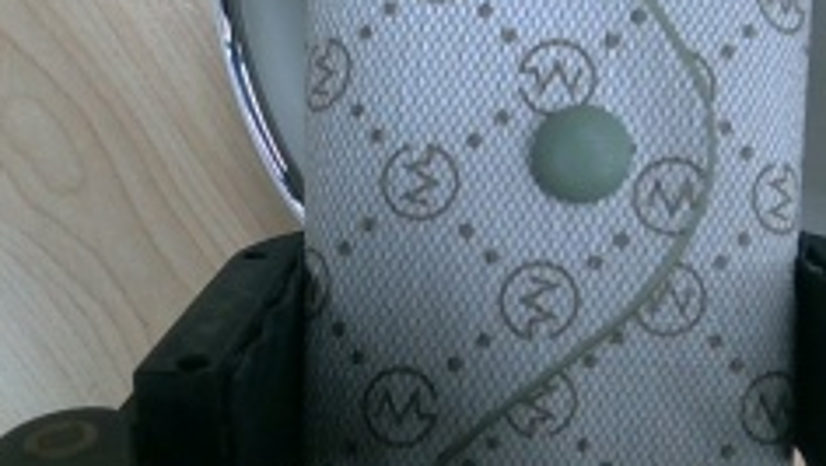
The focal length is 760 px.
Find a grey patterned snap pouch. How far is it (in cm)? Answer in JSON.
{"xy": [554, 166], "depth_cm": 7.2}
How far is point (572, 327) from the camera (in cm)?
7.3
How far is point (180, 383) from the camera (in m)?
0.06
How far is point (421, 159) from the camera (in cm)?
7.3
